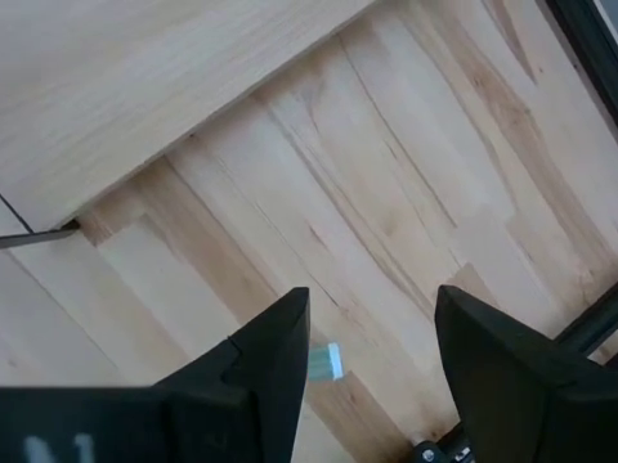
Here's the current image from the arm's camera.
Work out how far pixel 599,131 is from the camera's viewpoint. 0.351m.
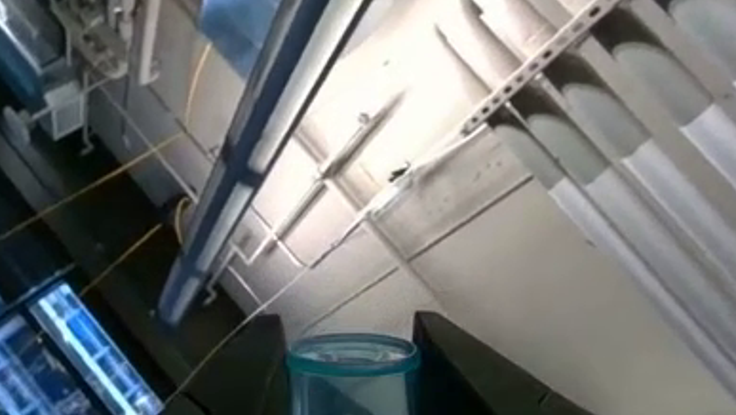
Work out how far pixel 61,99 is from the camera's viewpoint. 4.537m.
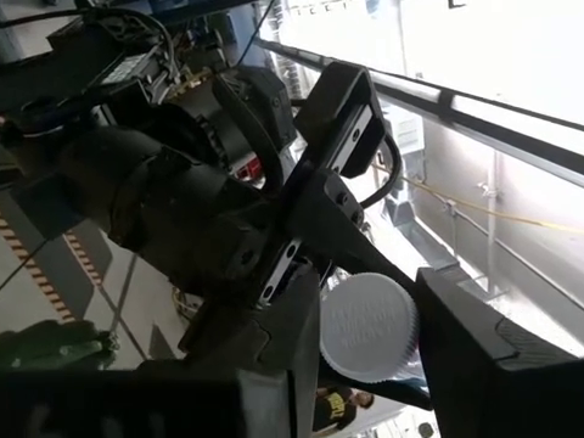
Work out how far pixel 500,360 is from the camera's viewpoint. 0.058m.
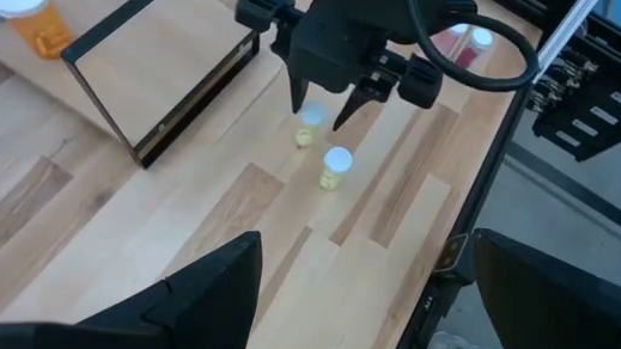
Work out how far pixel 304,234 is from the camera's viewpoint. 0.409m.
